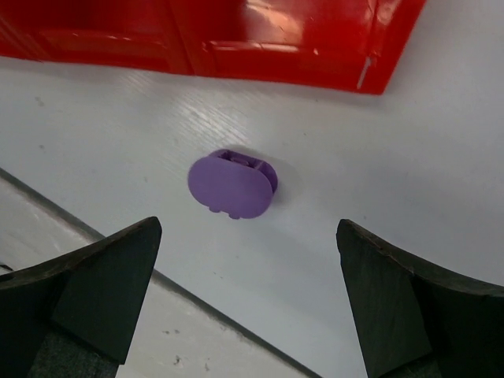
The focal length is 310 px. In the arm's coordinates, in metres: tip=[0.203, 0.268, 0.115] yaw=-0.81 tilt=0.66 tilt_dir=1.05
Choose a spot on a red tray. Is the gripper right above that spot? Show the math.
Red tray: at (276, 47)
Spot straight below the gripper: (273, 190)
Gap right in the image ≈ 0.004 m
Gap up in the image ≈ 0.089 m
Image right, in the arm's axes = (cos(yaw), sin(yaw)) = (cos(-0.81), sin(-0.81)) = (0.689, -0.724)
Image up, in the arm's axes = (-sin(yaw), cos(yaw)) = (0.724, 0.689)
Move = gap right × image right + gap up × image up = 0.004 × (0.689, -0.724) + 0.089 × (0.724, 0.689) = (0.067, 0.058) m
New position = tip + move = (0.203, 0.268) + (0.067, 0.058) = (0.270, 0.326) m
Length of the move = √(0.067² + 0.058²) = 0.089 m
Lined up (within 0.02 m)? 0.089 ≥ 0.02, so no
